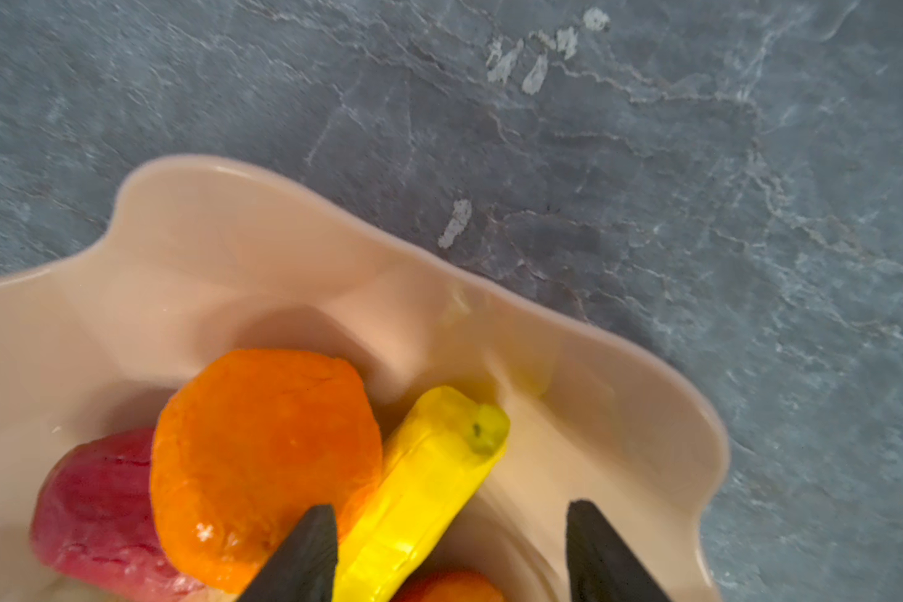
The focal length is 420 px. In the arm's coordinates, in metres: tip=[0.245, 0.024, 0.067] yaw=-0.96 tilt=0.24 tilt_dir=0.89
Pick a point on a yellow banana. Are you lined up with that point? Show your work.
Yellow banana: pixel (444, 449)
Going straight down, the gripper lands at: (443, 462)
Error right in the image: about 0.001 m
Error up in the image: about 0.003 m
Image right, in the arm's axes = (cos(yaw), sin(yaw)) = (cos(-0.96), sin(-0.96)) = (0.574, -0.819)
Image up, in the arm's axes = (-sin(yaw), cos(yaw)) = (0.819, 0.574)
Move = error right * image right + error up * image up = 0.001 * (0.574, -0.819) + 0.003 * (0.819, 0.574) = (0.003, 0.001) m
Goal = tip + move = (0.245, 0.024) + (0.003, 0.001) = (0.248, 0.025) m
Length of the move = sqrt(0.003^2 + 0.001^2) = 0.003 m
Lined up (within 0.02 m)? 0.003 < 0.02, so yes
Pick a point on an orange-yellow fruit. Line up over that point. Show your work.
Orange-yellow fruit: pixel (268, 433)
Going straight down, the gripper lands at: (443, 462)
Error right in the image: about -0.045 m
Error up in the image: about 0.012 m
Image right, in the arm's axes = (cos(yaw), sin(yaw)) = (cos(-0.96), sin(-0.96)) = (0.574, -0.819)
Image up, in the arm's axes = (-sin(yaw), cos(yaw)) = (0.819, 0.574)
Move = error right * image right + error up * image up = -0.045 * (0.574, -0.819) + 0.012 * (0.819, 0.574) = (-0.016, 0.044) m
Goal = tip + move = (0.245, 0.024) + (-0.016, 0.044) = (0.229, 0.068) m
Length of the move = sqrt((-0.016)^2 + 0.044^2) = 0.047 m
Lined up before moving (within 0.02 m)? 0.047 >= 0.02, so no
